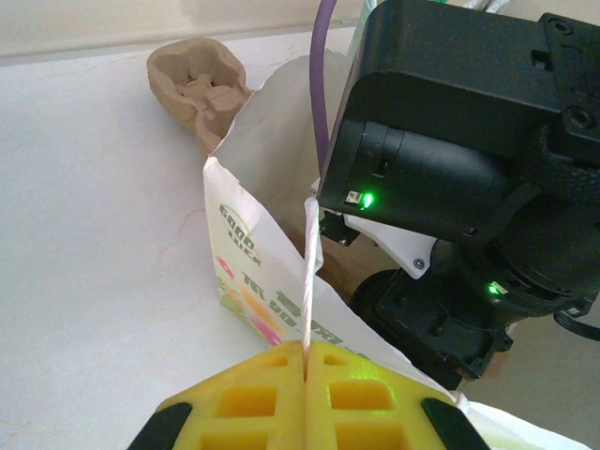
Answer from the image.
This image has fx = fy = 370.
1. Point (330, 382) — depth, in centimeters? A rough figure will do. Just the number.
7
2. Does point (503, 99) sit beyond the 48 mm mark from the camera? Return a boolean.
true
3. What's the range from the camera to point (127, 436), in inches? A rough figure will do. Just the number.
13
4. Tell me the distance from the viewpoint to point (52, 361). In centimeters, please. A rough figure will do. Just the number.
35
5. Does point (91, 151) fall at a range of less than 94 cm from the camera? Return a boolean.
true
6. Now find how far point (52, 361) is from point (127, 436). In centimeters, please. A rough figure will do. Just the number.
10
